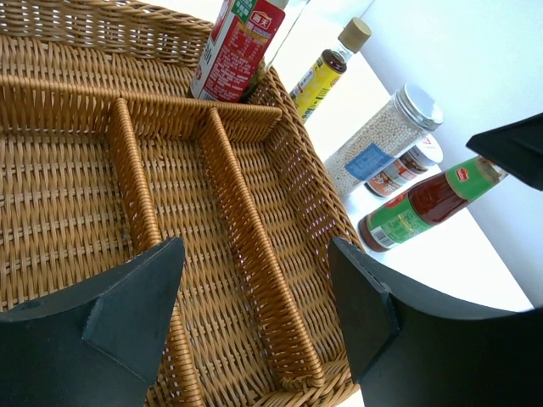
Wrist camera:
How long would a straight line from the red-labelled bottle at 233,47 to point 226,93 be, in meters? 0.049
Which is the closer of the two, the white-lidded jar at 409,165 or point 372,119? point 372,119
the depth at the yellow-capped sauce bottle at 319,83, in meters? 0.404
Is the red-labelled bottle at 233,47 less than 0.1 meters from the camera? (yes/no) No.
